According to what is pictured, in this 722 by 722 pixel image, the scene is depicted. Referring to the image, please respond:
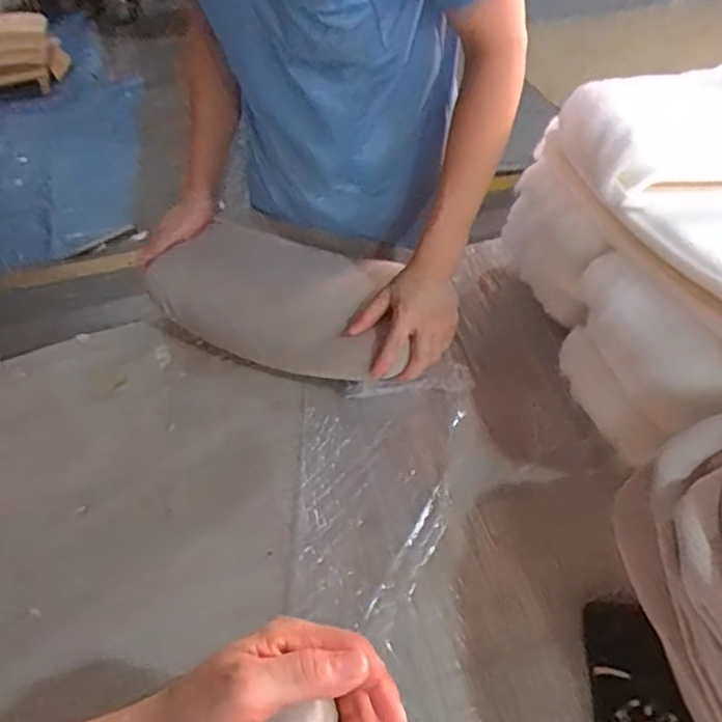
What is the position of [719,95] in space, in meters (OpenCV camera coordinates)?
(0.399, -0.295, 0.676)

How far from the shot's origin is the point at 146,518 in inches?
26.14

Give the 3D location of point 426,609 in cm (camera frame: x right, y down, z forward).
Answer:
(6.1, 22.9, 55.9)

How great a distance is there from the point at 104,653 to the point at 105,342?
0.45m

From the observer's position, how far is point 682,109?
66.3 cm

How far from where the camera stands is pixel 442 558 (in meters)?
0.60

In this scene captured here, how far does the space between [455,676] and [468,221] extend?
19.01 inches

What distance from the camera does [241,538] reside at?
24.95 inches

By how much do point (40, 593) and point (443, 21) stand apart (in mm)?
746

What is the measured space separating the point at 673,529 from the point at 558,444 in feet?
0.82

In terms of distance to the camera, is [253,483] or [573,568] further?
[253,483]

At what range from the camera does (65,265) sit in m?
2.25

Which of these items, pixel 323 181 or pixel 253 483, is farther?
pixel 323 181

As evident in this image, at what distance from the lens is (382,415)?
72.7cm

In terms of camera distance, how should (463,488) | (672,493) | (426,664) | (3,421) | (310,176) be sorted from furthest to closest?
(310,176)
(3,421)
(463,488)
(426,664)
(672,493)

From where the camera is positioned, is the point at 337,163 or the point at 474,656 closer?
the point at 474,656

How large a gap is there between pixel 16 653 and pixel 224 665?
0.36 metres

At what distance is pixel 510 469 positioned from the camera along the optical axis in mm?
674

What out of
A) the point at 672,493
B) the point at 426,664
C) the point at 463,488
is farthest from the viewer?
the point at 463,488

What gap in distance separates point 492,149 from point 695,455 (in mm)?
409

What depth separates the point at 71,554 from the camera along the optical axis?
64.2cm

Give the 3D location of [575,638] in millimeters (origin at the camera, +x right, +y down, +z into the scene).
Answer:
(192, 249, 545)

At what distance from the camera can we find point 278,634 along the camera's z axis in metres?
0.35
